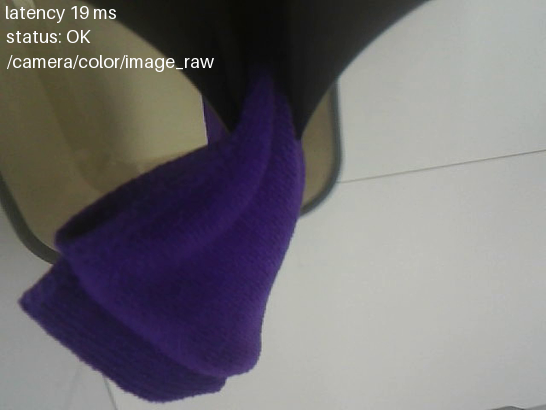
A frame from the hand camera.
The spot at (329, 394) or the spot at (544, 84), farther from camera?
The spot at (329, 394)
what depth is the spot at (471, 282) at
56.7 cm
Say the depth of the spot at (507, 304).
59.4 cm
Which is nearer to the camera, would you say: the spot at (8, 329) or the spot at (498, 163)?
The spot at (8, 329)
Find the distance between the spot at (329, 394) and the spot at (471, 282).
24.2 cm
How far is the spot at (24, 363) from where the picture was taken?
45.5 cm
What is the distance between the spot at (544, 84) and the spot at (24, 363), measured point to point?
66.3 cm
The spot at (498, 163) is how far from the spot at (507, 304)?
20.8 cm
